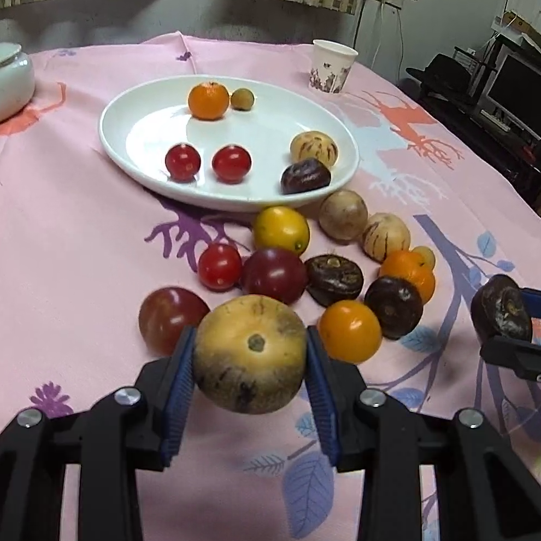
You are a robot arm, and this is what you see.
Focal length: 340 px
Is a finger opening of 62 millimeters too small for the round tan-yellow fruit at pixel x=250, y=346?

no

If the round tan-yellow fruit at pixel x=250, y=346 stays put, does the white oval plate at pixel x=146, y=119 need a nudge closer to the camera or farther from the camera to meet it?

closer

Which horizontal direction in the frame leads the paper cup to the white oval plate at pixel x=146, y=119?

left

To land on the white oval plate at pixel x=146, y=119, should the round tan-yellow fruit at pixel x=250, y=346 move up or down on screen?

up

The paper cup stays put while the round tan-yellow fruit at pixel x=250, y=346 is moved to it. Is that move closer to the camera or farther from the camera?

farther

To bring the round tan-yellow fruit at pixel x=250, y=346 to the white oval plate at pixel x=146, y=119, is the motion to the right or to the left in the image?

left

